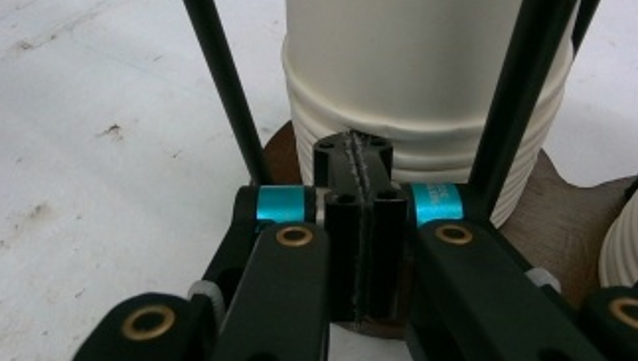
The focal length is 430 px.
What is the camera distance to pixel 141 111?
8.28 inches

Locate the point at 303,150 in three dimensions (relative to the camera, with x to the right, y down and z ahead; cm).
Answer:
(-0.5, -0.8, 12.1)

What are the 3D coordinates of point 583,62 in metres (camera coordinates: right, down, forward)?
(0.124, -0.055, 0.203)

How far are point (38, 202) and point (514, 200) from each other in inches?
7.21

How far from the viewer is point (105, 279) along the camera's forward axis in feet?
0.491

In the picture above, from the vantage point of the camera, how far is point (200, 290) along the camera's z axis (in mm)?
63

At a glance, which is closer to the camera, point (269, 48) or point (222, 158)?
point (222, 158)

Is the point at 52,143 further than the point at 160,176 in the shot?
Yes

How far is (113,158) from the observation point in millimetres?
190

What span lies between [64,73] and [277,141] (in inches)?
5.94

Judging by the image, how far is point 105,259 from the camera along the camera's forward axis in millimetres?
155

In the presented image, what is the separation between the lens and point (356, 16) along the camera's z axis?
0.277 feet

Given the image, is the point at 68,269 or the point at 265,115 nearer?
the point at 68,269

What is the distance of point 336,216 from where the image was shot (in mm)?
74

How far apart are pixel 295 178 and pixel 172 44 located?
0.473ft

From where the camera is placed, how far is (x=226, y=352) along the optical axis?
46 millimetres

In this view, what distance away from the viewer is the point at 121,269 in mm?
152

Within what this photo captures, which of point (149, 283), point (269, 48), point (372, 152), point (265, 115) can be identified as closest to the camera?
point (372, 152)

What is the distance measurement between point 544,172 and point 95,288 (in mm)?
163

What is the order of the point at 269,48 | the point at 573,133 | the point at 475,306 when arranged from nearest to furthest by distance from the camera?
the point at 475,306 → the point at 573,133 → the point at 269,48

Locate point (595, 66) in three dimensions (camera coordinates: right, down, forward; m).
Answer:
(0.128, -0.053, 0.201)

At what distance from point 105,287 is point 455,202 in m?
0.127
